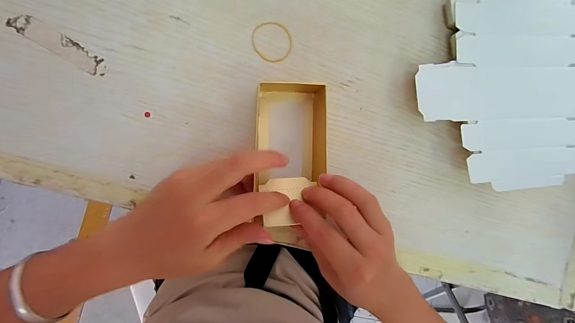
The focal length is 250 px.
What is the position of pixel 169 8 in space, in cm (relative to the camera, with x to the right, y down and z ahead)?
(-9.9, -12.9, 21.2)

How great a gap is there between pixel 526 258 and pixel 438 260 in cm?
11.5

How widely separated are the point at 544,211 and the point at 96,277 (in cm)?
44.5

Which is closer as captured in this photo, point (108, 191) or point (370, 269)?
point (370, 269)

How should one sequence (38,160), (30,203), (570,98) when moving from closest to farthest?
1. (38,160)
2. (570,98)
3. (30,203)

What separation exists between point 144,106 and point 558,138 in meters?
0.417

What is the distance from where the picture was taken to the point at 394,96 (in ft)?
0.821

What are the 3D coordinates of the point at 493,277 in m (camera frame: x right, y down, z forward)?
(0.231, 0.131, 0.282)

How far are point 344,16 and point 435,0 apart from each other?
9.9 cm

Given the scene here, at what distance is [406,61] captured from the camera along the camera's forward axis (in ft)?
0.817

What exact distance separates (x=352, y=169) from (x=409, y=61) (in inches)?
4.80

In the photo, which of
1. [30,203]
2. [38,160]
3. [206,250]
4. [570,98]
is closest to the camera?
[206,250]

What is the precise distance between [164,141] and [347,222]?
165 millimetres

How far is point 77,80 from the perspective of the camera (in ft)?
0.663

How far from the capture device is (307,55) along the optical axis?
232 mm

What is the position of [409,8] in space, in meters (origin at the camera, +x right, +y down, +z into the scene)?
(0.121, -0.151, 0.248)

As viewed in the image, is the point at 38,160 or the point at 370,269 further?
the point at 38,160

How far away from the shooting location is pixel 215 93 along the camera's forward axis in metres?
0.223

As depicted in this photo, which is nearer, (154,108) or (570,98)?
(154,108)

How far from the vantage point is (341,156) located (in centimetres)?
24.3

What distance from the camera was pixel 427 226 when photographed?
26.6 centimetres

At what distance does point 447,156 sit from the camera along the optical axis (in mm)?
263

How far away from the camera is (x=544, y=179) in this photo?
26.9cm
